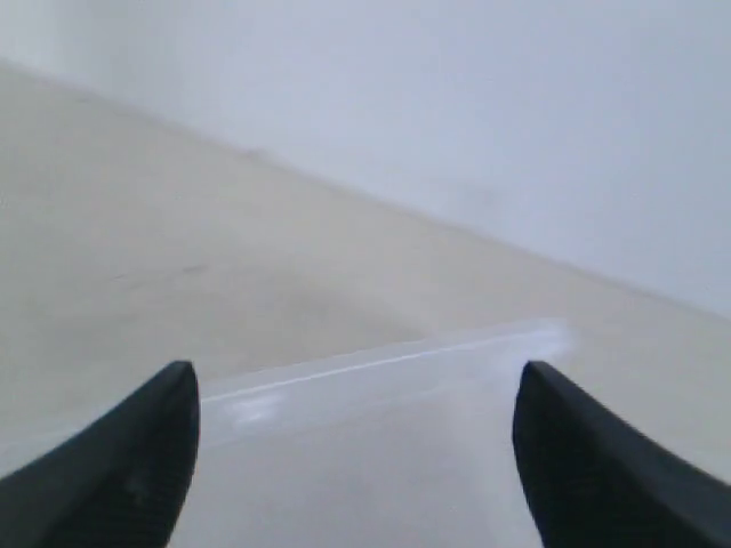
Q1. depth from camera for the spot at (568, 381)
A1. approximately 10.7 centimetres

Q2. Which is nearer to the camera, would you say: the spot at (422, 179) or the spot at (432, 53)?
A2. the spot at (432, 53)

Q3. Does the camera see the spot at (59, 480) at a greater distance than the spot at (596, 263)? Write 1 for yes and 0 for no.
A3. 0

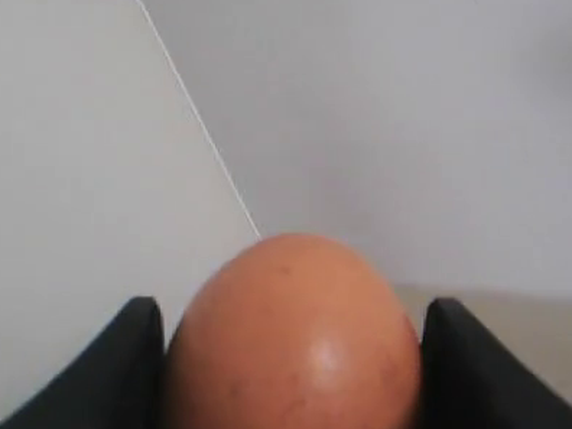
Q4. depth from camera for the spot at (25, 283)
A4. approximately 69.2 centimetres

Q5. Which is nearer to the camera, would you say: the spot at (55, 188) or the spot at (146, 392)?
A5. the spot at (146, 392)

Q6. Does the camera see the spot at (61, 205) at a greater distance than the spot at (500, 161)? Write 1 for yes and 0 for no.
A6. 1

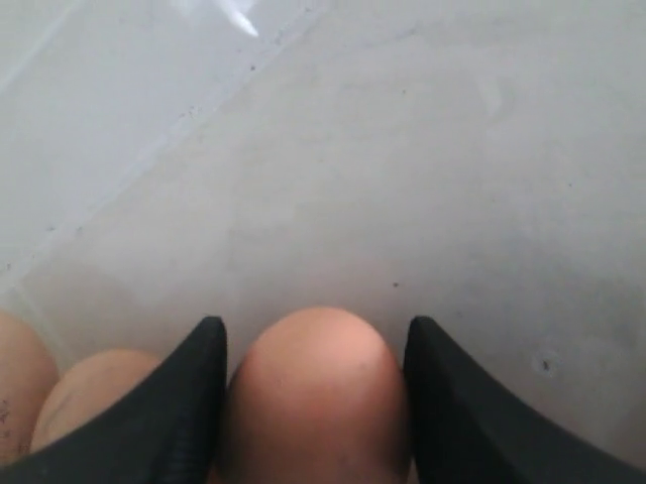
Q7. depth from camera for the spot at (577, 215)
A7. approximately 11.4 centimetres

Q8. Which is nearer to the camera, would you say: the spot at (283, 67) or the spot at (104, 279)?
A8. the spot at (283, 67)

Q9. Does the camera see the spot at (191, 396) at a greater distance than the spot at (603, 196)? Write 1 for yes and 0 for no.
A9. 0

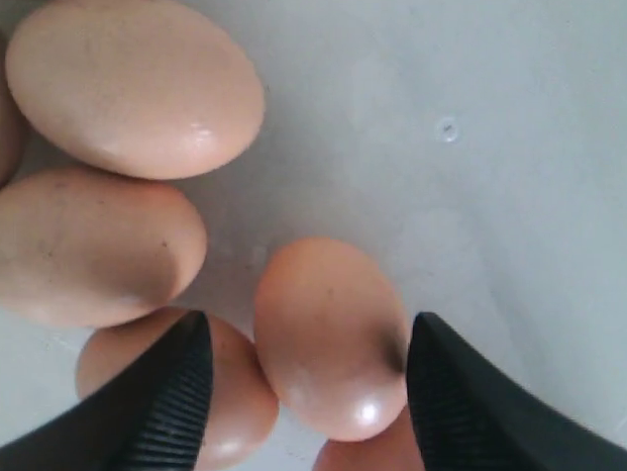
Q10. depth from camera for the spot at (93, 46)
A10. approximately 9.8 centimetres

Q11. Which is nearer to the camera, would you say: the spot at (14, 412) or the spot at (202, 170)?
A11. the spot at (202, 170)

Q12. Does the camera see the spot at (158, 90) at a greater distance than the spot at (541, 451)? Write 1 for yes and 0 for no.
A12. 1

